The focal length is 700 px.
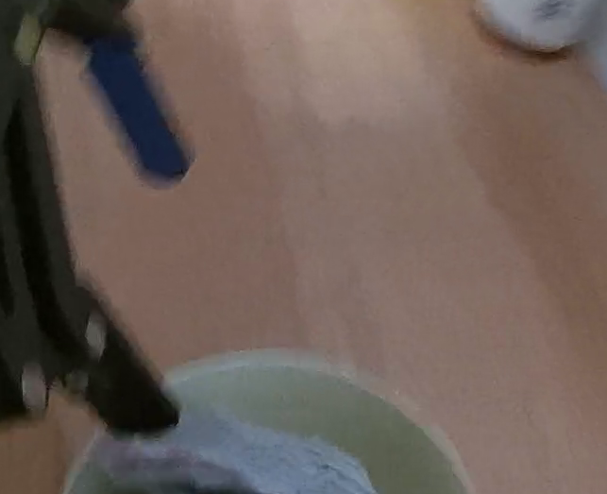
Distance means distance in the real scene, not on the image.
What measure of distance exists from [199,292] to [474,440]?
12.5 centimetres

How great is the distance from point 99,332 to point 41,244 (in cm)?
2.7

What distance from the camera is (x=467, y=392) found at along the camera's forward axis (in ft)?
0.912

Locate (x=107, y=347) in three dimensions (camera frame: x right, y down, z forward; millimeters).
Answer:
(-45, 22, 155)

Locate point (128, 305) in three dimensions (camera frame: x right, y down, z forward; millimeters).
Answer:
(-69, 22, 272)

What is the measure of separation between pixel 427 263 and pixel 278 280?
6.9 cm

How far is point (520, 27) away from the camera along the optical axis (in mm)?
428

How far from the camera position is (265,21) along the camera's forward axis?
39.9 centimetres

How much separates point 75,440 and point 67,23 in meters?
0.143

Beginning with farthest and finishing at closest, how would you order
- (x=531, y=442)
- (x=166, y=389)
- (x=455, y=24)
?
(x=455, y=24)
(x=531, y=442)
(x=166, y=389)

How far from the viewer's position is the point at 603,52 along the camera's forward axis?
431 millimetres

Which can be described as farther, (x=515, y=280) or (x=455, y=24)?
(x=455, y=24)

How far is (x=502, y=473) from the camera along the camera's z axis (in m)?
0.259

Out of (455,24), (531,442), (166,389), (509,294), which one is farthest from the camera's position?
(455,24)

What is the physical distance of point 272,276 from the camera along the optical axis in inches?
11.57

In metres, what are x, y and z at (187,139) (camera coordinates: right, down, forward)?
(-0.054, -0.052, 0.332)

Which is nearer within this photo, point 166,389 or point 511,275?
point 166,389

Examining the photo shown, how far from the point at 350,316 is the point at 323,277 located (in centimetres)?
2.2

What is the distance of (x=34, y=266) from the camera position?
13.6cm

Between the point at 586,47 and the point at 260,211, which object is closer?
the point at 260,211

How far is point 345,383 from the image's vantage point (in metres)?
0.190

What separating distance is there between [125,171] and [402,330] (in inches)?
5.56

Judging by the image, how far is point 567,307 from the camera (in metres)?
0.315
